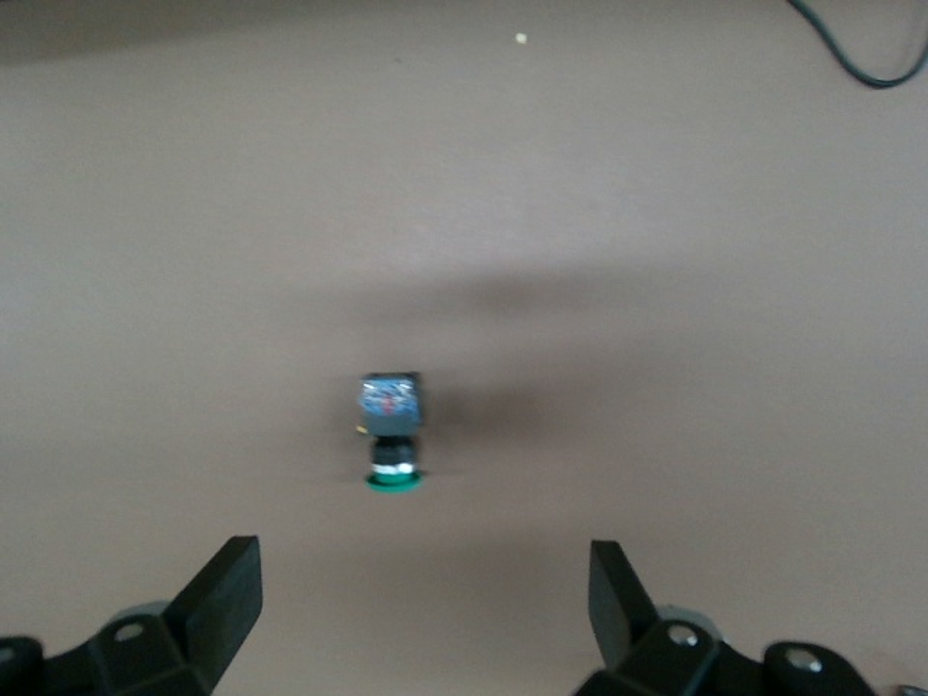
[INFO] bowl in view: no
